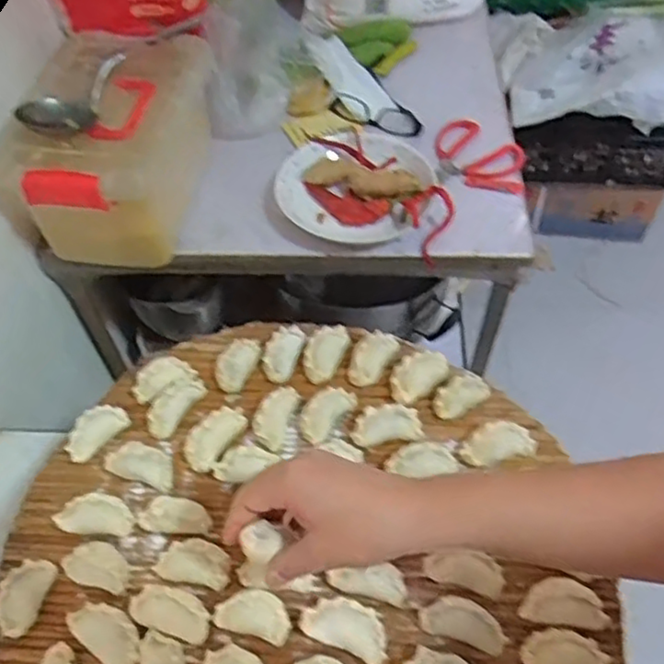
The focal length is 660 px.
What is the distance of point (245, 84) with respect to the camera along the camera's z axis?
3.001 feet

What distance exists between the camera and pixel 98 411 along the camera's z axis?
56.2cm

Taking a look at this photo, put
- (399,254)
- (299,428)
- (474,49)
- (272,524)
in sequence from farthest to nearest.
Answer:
(474,49), (399,254), (299,428), (272,524)

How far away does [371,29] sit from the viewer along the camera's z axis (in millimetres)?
1074

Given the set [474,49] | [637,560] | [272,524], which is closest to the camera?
[637,560]

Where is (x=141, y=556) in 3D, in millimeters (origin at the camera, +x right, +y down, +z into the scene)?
(-149, 176, 512)

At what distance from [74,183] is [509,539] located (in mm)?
529

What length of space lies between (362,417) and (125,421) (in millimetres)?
205

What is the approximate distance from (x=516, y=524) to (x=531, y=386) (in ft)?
5.815

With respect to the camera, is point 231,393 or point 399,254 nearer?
point 231,393

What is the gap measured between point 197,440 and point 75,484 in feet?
0.354

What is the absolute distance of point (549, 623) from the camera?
0.468 metres

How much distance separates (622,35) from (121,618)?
1.631 metres

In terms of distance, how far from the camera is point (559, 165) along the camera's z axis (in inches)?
64.72

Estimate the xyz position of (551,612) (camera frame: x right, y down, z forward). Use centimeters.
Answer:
(15.4, 19.7, 46.6)

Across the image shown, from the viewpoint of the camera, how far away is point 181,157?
78.8 cm

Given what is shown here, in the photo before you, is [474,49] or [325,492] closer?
[325,492]

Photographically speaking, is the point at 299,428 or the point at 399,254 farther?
the point at 399,254

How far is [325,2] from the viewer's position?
3.496ft

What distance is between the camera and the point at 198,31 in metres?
0.848

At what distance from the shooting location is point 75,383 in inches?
39.97

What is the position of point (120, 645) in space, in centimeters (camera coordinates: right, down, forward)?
(-14.8, 21.8, 45.6)

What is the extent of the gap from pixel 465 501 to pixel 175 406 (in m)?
0.292
